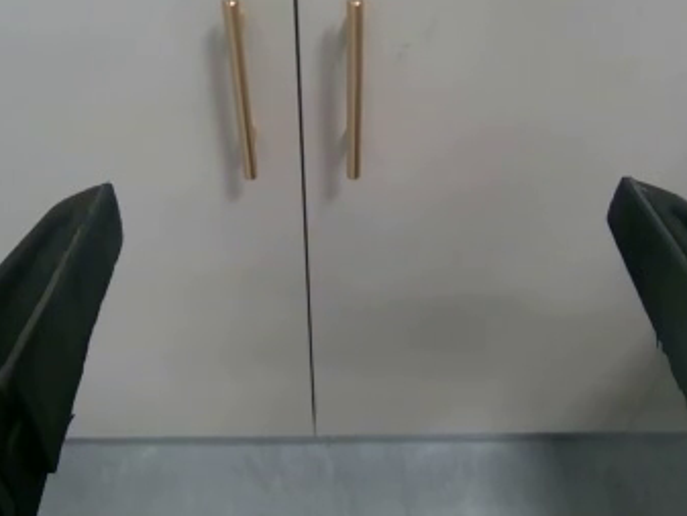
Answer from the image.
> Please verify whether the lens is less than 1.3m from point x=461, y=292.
yes
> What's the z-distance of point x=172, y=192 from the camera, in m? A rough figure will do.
Roughly 0.57m from the viewpoint.
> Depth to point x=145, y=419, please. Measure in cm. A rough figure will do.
85cm or so.
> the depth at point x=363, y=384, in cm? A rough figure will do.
Point x=363, y=384 sits about 82cm away.
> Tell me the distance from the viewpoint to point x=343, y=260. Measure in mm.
650mm.
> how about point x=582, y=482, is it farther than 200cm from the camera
no
